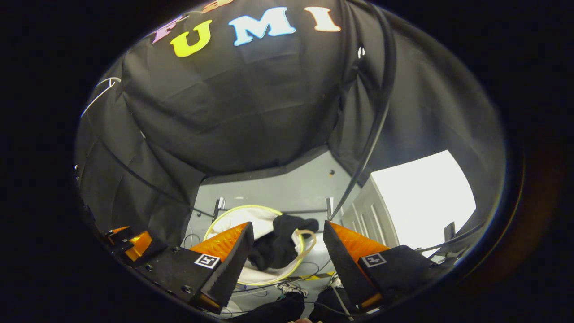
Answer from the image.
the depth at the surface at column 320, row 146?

The estimated depth of the surface at column 320, row 146 from the camera is 51.8 in.

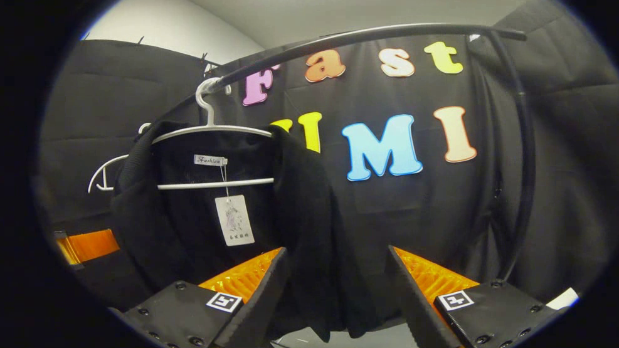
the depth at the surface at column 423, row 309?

The estimated depth of the surface at column 423, row 309 from the camera is 2.3 in.

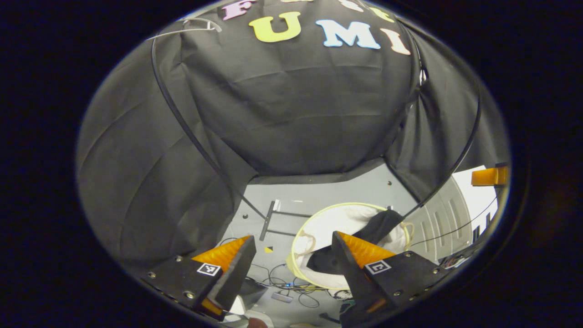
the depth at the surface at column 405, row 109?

The estimated depth of the surface at column 405, row 109 from the camera is 28.5 in.

